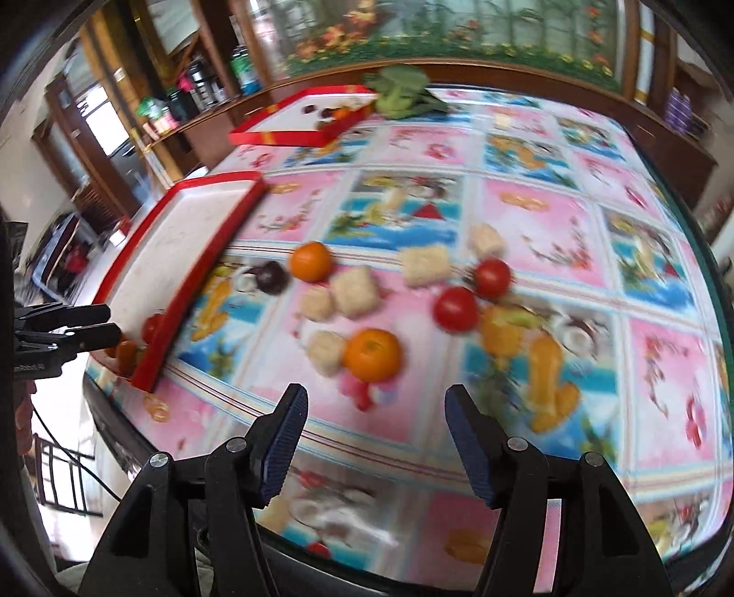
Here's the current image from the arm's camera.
Tell me: the spot at pixel (599, 362) or the spot at pixel (436, 80), which is nearer the camera?
Options: the spot at pixel (599, 362) | the spot at pixel (436, 80)
the spot at pixel (599, 362)

What's the distance to the spot at pixel (218, 510) from the camera position?
Options: 94 millimeters | 23 millimeters | 47 millimeters
47 millimeters

distance from camera to the spot at pixel (392, 160)?
Options: 621 millimeters | 161 millimeters | 82 millimeters | 316 millimeters
316 millimeters

how far is it the spot at pixel (549, 165) to the spot at pixel (192, 335)
Options: 109 millimeters | 459 millimeters | 53 millimeters | 224 millimeters
459 millimeters

